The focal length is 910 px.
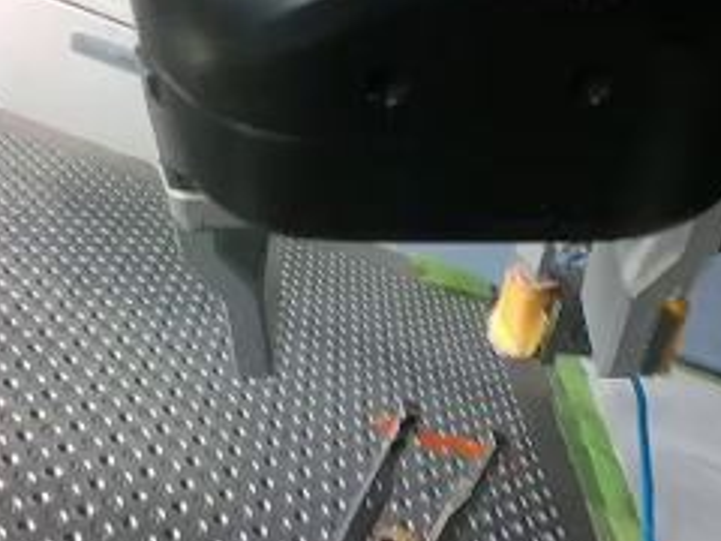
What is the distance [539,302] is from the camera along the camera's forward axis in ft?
1.019

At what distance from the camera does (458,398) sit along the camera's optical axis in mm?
653

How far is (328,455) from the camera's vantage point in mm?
520

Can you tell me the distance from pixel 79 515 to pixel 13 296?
19.6cm

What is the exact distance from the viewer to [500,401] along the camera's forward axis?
67.8cm

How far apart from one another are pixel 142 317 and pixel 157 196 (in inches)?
8.97

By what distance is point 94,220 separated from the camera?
698mm

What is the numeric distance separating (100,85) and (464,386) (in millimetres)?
823

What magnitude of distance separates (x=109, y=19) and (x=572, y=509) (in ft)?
3.266

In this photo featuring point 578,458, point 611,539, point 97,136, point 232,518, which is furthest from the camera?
point 97,136

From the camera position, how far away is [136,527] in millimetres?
408

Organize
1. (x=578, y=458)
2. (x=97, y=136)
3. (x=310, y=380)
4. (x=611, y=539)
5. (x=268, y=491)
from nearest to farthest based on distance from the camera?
1. (x=268, y=491)
2. (x=611, y=539)
3. (x=310, y=380)
4. (x=578, y=458)
5. (x=97, y=136)

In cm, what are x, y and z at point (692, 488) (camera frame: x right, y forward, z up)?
(25.0, 68.1, -16.4)

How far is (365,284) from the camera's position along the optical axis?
79.2 centimetres

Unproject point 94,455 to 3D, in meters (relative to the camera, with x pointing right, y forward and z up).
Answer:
(-0.129, 0.442, -0.090)

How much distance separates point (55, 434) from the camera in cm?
45.0

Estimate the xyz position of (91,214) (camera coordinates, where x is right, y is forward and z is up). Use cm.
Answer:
(-20.7, 70.7, 4.3)

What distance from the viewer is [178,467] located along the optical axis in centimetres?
46.0

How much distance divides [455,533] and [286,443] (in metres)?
0.273

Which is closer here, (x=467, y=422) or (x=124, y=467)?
(x=124, y=467)

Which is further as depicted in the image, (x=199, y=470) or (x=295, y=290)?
(x=295, y=290)

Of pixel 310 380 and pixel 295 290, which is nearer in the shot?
pixel 310 380

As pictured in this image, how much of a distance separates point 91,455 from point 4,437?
0.040 meters
